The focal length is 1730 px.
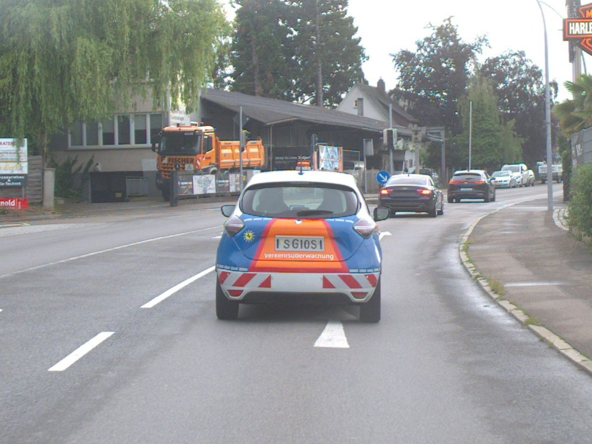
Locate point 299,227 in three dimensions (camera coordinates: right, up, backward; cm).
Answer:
(3, -5, -1685)

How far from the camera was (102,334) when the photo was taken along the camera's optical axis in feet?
52.1

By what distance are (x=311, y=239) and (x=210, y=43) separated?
5631cm

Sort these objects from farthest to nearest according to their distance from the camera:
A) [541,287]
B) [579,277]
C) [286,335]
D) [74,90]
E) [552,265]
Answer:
[74,90] > [552,265] > [579,277] > [541,287] > [286,335]

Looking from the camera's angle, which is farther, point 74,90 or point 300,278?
point 74,90

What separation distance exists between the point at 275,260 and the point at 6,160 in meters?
52.2

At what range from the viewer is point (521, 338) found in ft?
52.8

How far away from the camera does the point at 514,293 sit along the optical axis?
20.9 m

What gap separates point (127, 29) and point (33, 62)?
397cm

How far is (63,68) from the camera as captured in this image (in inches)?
2693

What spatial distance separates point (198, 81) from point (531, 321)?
2316 inches

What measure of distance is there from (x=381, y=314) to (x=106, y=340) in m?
3.01

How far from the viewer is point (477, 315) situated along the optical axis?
18294mm

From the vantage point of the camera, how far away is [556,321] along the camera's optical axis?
56.1 ft

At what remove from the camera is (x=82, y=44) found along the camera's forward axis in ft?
223

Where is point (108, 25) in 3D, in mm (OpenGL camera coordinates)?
(-7528, 7832, -69387)

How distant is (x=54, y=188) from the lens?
68858mm

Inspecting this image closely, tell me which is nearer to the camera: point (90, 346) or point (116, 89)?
point (90, 346)

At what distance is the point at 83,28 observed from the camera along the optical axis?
223ft

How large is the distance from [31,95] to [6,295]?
48647mm

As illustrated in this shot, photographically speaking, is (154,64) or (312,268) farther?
(154,64)

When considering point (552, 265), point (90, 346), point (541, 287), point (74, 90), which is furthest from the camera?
point (74, 90)

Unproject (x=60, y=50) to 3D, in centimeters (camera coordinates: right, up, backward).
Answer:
(-928, 673, -6824)
